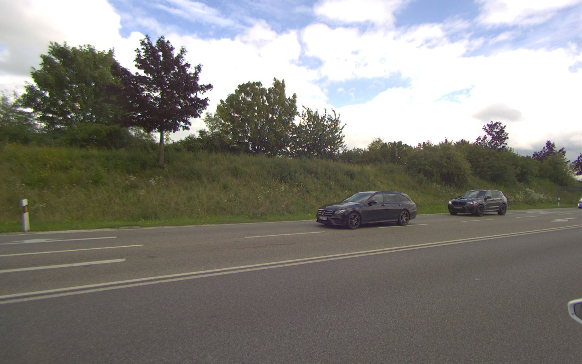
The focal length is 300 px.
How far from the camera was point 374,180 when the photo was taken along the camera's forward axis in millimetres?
26267

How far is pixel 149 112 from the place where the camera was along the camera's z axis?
17.9 metres

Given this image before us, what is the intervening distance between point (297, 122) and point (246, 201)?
13976mm

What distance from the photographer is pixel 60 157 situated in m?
17.2

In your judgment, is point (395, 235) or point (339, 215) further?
point (339, 215)

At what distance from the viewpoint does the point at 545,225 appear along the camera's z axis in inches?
503

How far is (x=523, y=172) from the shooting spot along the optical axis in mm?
40502

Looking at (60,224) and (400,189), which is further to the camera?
(400,189)

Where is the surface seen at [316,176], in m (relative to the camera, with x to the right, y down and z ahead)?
(1.78, -0.52, 22.91)

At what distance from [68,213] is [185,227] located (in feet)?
22.2

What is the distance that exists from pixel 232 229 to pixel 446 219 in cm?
1066

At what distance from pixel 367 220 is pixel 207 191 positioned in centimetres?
995

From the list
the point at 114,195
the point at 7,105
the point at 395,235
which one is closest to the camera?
the point at 395,235

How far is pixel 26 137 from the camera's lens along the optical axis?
68.7 ft

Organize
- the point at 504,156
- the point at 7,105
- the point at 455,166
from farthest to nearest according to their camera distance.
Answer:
the point at 504,156
the point at 455,166
the point at 7,105

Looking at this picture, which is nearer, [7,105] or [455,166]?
[7,105]

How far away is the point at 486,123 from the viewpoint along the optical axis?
39895mm

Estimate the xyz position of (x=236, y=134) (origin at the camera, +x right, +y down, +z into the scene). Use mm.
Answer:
(-5018, -4227, 26602)

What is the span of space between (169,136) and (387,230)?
2078cm

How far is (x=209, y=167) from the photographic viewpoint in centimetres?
2022

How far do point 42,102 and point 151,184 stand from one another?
11686 millimetres

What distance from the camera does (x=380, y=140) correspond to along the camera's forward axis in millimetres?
35628

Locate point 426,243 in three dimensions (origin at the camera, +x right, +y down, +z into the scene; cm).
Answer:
(363, 155, 814)
